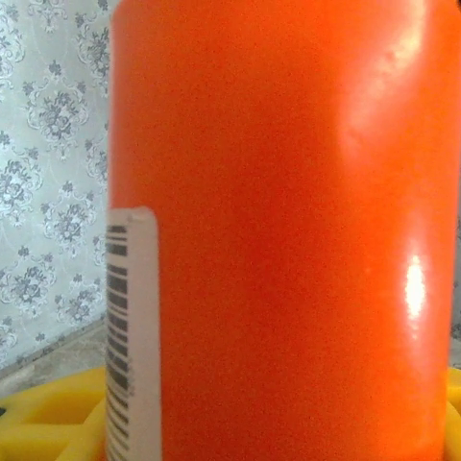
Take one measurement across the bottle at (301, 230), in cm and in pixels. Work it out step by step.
True size ≈ 4.8 cm
Edge pixels: (107, 230), (456, 230)
Size in the image = 456 - 107 = 349 px
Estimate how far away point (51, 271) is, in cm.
46.2
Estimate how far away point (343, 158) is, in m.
0.044
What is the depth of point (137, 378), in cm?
5.0
